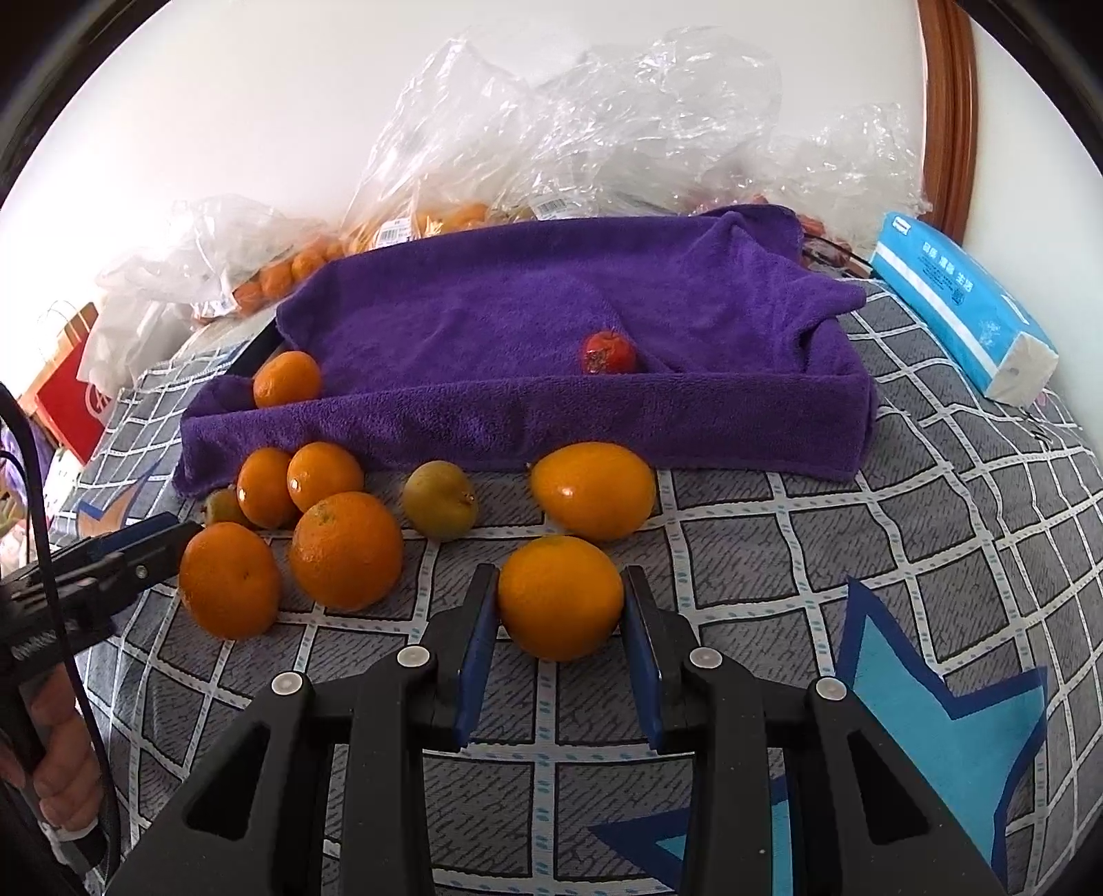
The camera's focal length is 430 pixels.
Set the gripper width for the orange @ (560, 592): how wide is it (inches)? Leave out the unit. 1.2
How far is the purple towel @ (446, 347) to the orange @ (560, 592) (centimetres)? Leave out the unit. 17.0
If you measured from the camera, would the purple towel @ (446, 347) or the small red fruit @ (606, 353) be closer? small red fruit
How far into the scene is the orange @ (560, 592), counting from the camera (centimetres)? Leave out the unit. 9.8
